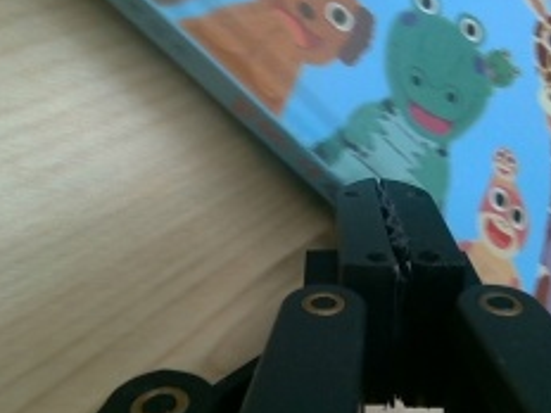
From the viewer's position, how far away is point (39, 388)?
0.095 meters

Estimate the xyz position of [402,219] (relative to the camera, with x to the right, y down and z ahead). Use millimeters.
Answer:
(23, 2, 90)

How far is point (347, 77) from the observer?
118 mm

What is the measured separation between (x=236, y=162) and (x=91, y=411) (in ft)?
0.188

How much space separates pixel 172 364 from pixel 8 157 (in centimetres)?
5.0

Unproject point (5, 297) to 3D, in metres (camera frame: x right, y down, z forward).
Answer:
(-0.047, 0.016, 0.096)

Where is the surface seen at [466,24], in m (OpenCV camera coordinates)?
(0.057, -0.054, 0.148)

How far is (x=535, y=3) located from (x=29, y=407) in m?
0.180

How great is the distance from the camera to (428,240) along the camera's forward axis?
83 millimetres

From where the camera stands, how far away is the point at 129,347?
0.332 ft

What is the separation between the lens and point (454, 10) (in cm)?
14.7

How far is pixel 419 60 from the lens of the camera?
0.133 meters

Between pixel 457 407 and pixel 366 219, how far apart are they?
0.034 metres

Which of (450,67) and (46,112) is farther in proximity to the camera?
(450,67)

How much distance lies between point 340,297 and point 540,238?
3.73 inches

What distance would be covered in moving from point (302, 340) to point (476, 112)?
0.102 meters

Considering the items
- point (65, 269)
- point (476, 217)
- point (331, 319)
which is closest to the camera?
point (331, 319)

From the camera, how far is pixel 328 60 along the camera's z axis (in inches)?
4.56

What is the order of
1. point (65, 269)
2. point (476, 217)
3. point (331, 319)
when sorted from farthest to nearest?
1. point (476, 217)
2. point (65, 269)
3. point (331, 319)

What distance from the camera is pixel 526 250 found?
0.136 m

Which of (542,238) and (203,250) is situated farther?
(542,238)

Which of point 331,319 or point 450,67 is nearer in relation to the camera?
point 331,319

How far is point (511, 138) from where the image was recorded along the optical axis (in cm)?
14.6
